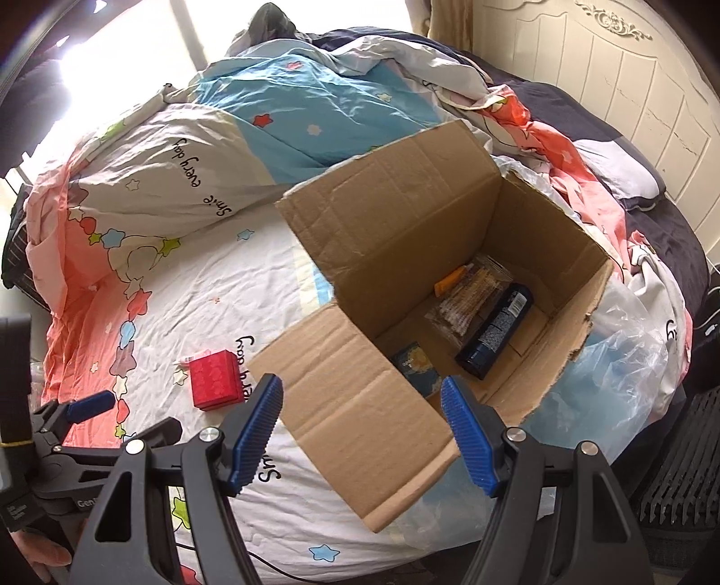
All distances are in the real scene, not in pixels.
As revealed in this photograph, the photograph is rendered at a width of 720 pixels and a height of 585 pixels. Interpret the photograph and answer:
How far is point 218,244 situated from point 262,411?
48.5 centimetres

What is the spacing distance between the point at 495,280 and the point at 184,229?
0.588 metres

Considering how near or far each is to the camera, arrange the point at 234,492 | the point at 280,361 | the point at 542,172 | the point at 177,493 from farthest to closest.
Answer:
the point at 542,172 > the point at 177,493 > the point at 280,361 > the point at 234,492

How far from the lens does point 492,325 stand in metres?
0.312

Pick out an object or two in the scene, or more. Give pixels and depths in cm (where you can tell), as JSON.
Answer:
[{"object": "clear plastic bag", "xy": [630, 360]}, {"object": "open cardboard box", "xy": [405, 263], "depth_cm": 26.3}, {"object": "red box", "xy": [214, 380], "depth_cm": 32.3}, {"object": "small blue box", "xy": [416, 367], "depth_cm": 30.7}, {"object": "white headboard", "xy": [630, 81]}, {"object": "dark bottle", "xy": [497, 331], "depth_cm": 30.5}]

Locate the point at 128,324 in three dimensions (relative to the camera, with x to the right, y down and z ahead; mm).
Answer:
(-489, 34, 429)

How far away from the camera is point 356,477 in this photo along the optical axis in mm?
139

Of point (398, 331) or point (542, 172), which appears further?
point (542, 172)

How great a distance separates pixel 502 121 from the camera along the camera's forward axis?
1.493 feet

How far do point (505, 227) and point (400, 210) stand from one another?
180mm

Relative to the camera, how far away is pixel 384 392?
168 mm

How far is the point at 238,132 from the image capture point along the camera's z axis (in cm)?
38.9

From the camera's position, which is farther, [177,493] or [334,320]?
[177,493]

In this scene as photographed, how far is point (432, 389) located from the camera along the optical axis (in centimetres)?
29.5

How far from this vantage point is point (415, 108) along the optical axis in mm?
453

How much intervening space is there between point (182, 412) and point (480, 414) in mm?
422

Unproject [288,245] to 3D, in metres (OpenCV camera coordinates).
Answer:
(-0.123, -0.106, 0.453)

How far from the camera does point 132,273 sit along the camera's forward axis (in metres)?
0.494
